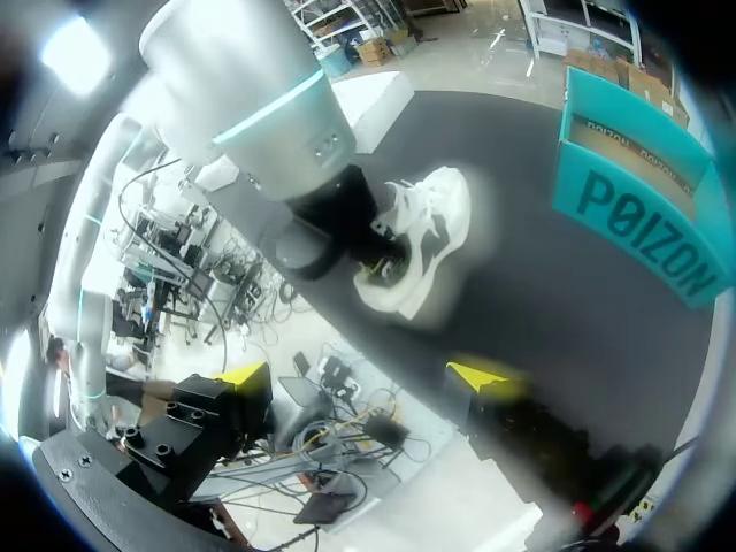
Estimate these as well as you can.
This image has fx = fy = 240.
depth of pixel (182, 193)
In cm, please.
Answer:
Around 317.4 cm.
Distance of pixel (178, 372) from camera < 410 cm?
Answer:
Yes.
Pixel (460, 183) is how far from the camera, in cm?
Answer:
Around 36.6 cm.
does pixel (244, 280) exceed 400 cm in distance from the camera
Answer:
No.
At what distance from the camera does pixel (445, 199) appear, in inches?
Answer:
Around 14.1 in.
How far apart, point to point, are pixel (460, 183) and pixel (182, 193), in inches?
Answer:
Around 176.0 in.
